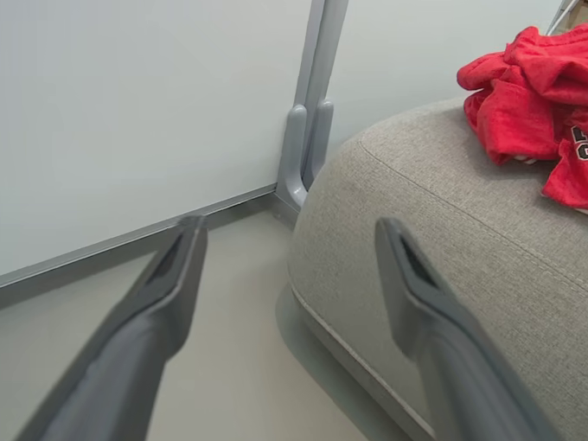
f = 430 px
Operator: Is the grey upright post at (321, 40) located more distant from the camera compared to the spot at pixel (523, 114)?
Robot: yes
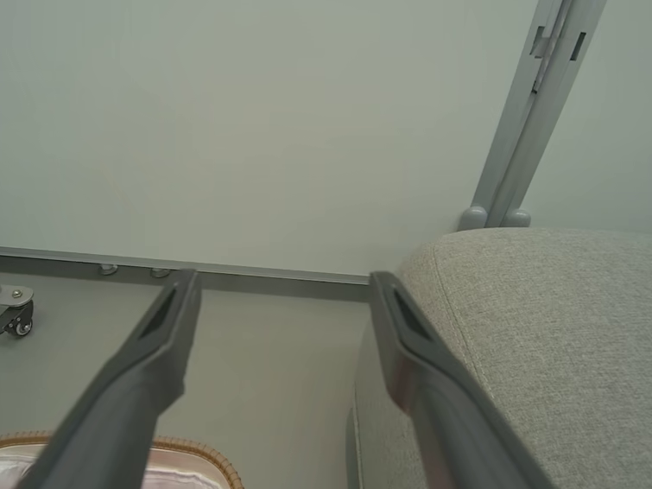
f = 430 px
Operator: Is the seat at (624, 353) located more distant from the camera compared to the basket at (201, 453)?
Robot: no
